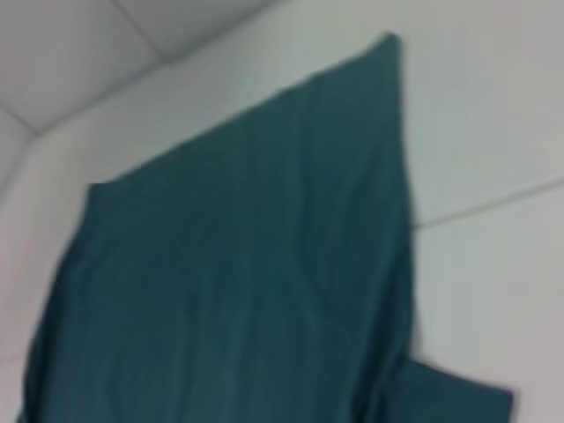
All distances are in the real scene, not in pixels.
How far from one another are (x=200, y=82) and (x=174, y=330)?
46.8cm

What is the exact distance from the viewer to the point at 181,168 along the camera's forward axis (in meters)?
0.74

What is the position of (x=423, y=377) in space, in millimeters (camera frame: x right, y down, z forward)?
(95, 115, 374)

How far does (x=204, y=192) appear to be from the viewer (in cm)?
67.3

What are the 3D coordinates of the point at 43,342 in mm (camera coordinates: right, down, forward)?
(-302, 160, 669)

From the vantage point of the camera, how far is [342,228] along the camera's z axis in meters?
0.50

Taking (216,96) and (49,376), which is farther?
(216,96)

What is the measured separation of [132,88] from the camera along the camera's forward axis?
103.1cm

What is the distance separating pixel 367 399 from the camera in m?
0.38

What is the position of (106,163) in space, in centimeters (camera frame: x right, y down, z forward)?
(-30.3, -8.3, 89.9)

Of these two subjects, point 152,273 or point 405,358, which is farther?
point 152,273

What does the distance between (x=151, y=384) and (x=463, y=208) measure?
33.7cm

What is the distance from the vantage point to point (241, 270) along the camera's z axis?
21.54 inches

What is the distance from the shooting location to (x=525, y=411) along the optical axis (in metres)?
0.33

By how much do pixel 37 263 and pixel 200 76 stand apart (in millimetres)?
393

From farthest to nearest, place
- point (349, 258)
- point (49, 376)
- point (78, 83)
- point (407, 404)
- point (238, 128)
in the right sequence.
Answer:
point (78, 83), point (238, 128), point (49, 376), point (349, 258), point (407, 404)

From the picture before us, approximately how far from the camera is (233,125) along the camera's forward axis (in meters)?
0.73

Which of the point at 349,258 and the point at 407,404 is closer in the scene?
the point at 407,404

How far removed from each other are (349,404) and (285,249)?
0.590 ft

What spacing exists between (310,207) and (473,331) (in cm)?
21.8

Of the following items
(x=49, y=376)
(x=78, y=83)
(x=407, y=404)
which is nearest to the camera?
(x=407, y=404)

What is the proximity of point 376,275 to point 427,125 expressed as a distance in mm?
166

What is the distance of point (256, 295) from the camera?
1.683 feet
